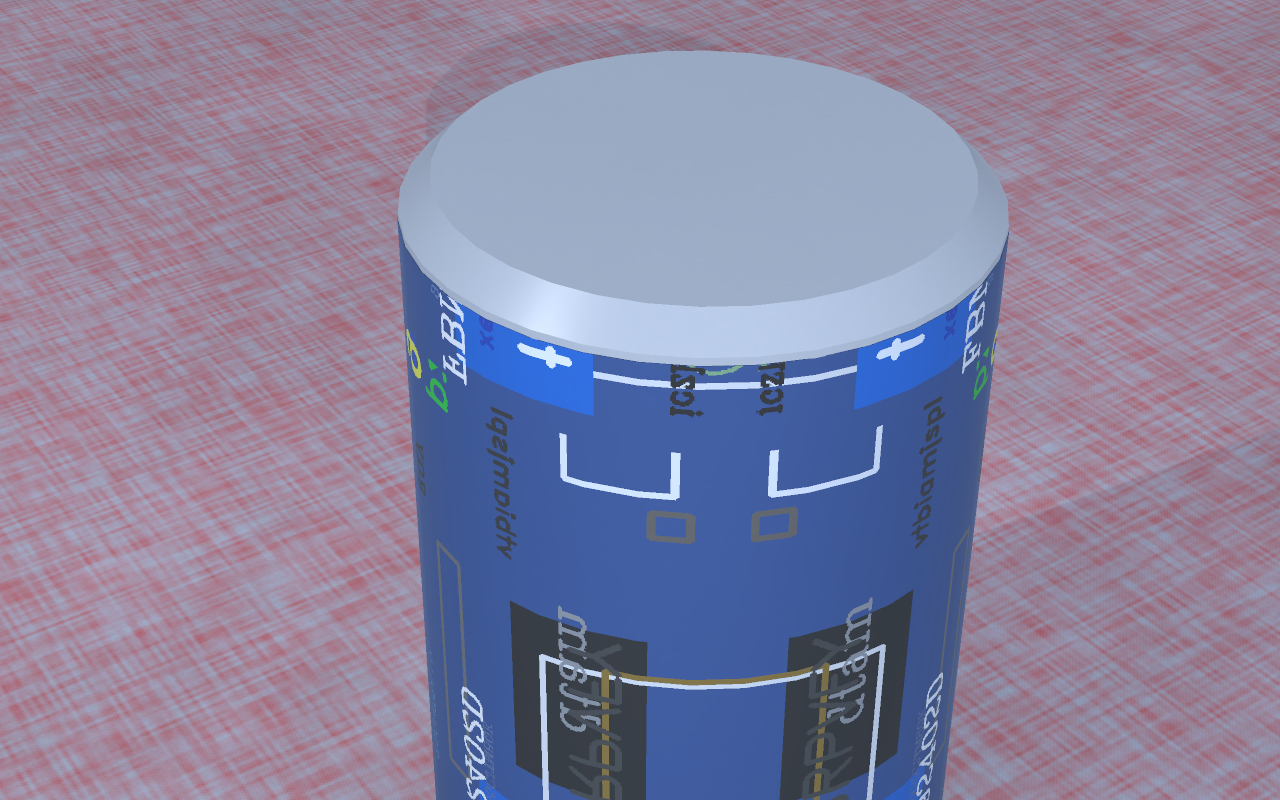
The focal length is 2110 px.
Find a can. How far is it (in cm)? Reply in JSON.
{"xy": [697, 430], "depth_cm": 23.1}
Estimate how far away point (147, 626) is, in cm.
35.2
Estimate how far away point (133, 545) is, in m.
0.371
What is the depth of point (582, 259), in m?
0.235
